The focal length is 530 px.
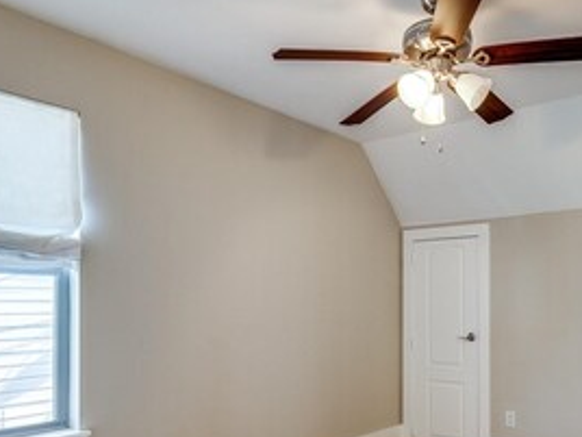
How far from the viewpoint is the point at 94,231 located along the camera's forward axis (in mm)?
2907

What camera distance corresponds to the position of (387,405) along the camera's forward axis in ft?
14.1

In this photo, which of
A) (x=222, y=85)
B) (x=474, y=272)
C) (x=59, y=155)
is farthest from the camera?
(x=474, y=272)

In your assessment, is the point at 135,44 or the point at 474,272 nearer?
the point at 135,44

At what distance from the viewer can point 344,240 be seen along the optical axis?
417 cm

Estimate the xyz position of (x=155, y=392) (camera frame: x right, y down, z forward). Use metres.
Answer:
(-0.71, 0.98, 2.99)

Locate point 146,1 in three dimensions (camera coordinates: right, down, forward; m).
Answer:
(-0.56, -0.89, 2.60)

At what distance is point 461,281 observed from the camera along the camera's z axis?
168 inches

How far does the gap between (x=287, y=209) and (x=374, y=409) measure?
1.82 m

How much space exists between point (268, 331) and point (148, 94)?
1.57m

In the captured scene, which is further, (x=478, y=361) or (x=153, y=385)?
(x=478, y=361)

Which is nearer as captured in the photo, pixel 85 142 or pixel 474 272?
pixel 85 142

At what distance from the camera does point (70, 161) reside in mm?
2880

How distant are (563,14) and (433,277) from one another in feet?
8.34

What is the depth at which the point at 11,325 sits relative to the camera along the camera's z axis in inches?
105

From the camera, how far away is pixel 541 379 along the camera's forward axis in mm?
3649

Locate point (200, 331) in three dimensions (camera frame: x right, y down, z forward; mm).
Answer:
(-495, 698, 3237)

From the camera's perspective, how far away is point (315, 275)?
3939 millimetres

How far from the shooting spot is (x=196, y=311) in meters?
3.24

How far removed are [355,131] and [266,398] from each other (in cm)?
203

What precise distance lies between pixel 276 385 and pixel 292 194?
52.2 inches

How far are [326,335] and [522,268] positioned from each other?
5.29 ft

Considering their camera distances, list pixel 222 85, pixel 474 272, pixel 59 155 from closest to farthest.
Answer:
pixel 59 155, pixel 222 85, pixel 474 272
